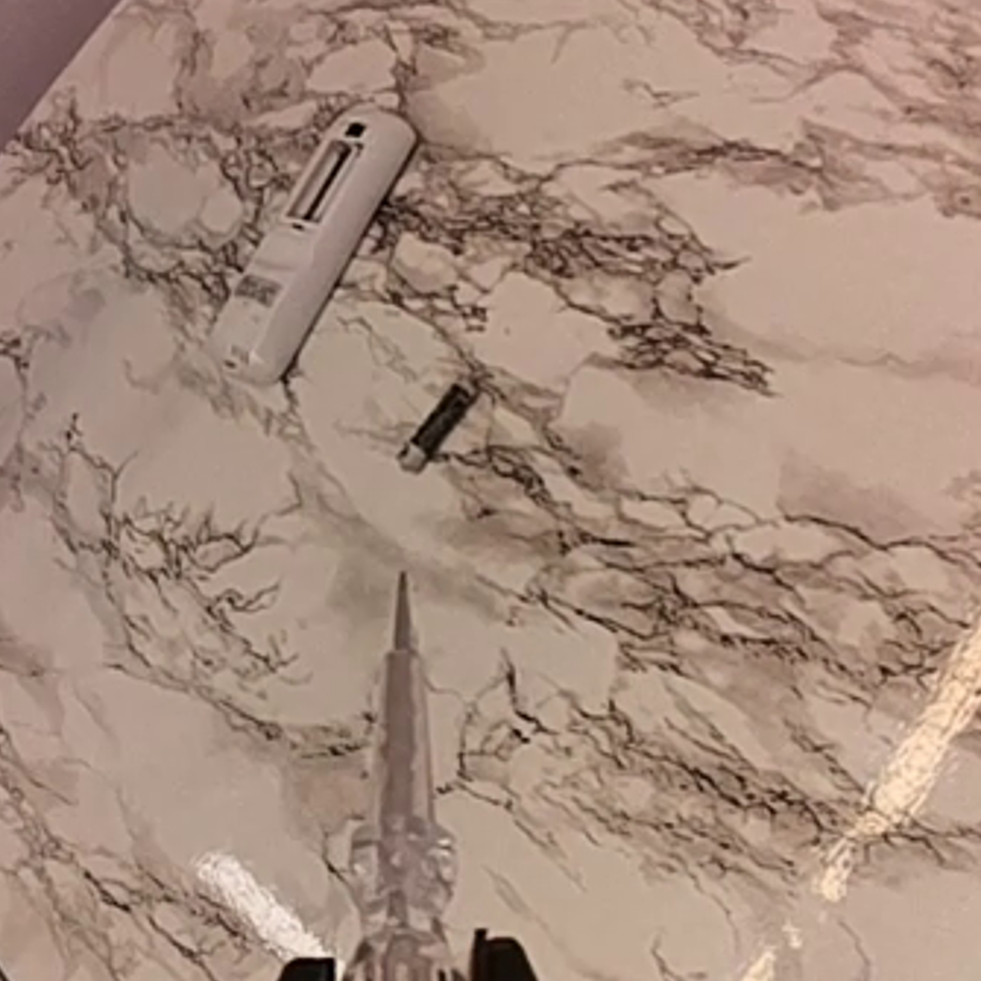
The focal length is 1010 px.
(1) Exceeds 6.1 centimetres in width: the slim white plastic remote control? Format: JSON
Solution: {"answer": false}
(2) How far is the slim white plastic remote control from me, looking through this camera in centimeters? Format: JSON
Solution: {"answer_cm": 44.0}
